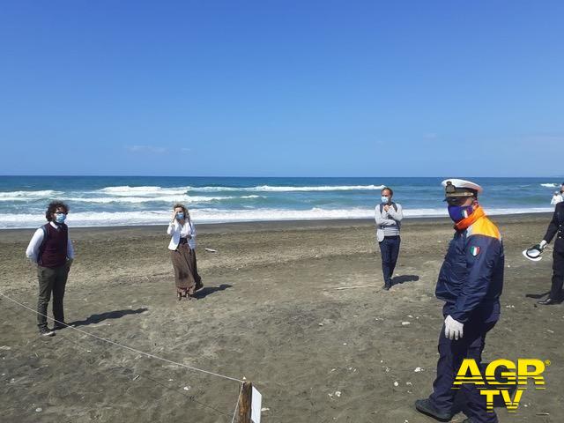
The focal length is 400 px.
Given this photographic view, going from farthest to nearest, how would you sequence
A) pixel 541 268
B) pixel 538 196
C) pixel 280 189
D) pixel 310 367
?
1. pixel 280 189
2. pixel 538 196
3. pixel 541 268
4. pixel 310 367

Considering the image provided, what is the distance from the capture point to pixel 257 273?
9.59 m

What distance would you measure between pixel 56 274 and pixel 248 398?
443 cm

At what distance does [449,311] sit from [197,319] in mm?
4235

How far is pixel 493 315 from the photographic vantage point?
3213 millimetres

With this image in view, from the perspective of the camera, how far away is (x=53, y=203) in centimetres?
567

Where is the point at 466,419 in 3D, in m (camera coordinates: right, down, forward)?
(1.65, 1.86, 3.60)

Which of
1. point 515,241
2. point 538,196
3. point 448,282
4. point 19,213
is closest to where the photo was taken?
point 448,282

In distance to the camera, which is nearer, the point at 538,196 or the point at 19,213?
the point at 19,213

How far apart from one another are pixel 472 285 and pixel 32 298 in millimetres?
7858

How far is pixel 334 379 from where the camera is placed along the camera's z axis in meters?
4.40

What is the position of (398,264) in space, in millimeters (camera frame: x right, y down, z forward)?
(2962, 1353, 10203)

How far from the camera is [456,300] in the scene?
3213 millimetres

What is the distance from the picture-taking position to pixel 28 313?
6.74 meters

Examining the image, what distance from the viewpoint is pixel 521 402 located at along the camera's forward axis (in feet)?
12.6

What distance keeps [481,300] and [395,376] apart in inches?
71.1

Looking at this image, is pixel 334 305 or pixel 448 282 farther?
pixel 334 305

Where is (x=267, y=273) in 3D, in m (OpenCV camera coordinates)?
(-0.35, 1.48, 9.56)

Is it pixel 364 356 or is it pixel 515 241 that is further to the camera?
pixel 515 241

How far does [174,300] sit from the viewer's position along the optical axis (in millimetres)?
7469

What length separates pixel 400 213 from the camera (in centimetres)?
736

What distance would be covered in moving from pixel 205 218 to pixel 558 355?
20744 millimetres

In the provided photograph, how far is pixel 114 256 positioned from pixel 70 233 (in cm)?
604
